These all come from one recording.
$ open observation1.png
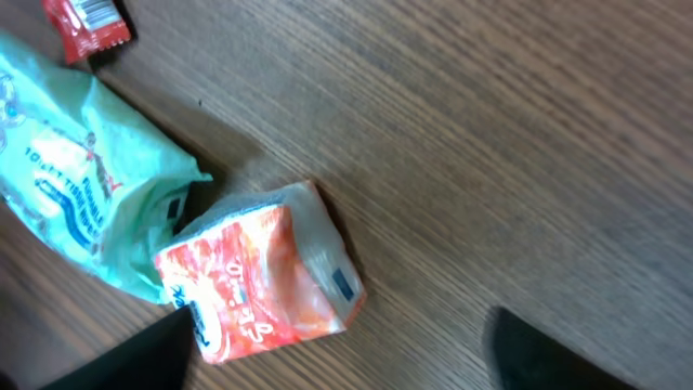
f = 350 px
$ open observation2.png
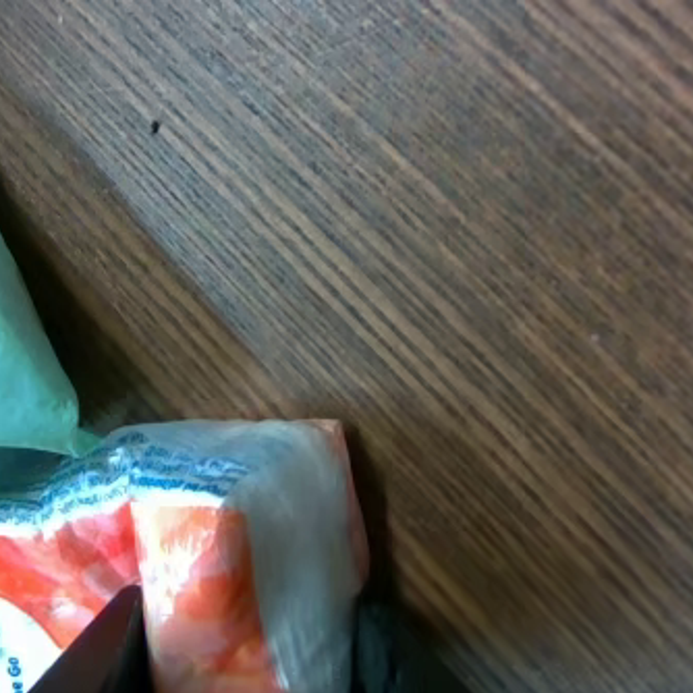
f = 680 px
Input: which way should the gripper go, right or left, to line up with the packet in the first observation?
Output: left
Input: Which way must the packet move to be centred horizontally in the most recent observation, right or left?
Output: right
